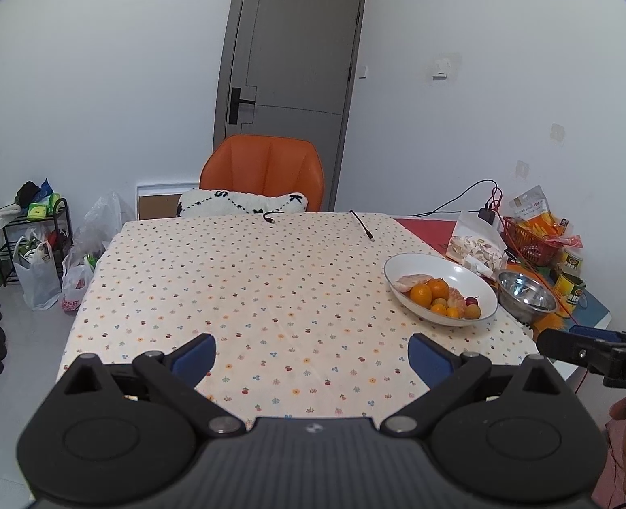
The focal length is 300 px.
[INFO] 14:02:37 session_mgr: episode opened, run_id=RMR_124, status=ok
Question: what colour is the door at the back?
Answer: Grey

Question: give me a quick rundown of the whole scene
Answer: A table with a small-patterned light cloth fills the middle of a white-walled room, with a chair at the far side and a door behind it. A bowl of fruit sits on the right, next to a metal bowl, a basket and some packets. There's a small black rack with plastic bags on the left, and dark gripper parts show along the bottom edge.

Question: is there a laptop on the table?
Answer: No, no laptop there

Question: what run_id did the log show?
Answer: The run_id in the log is RMR_124.

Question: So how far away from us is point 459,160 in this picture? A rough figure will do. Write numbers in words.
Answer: one hundred twelve centimetres

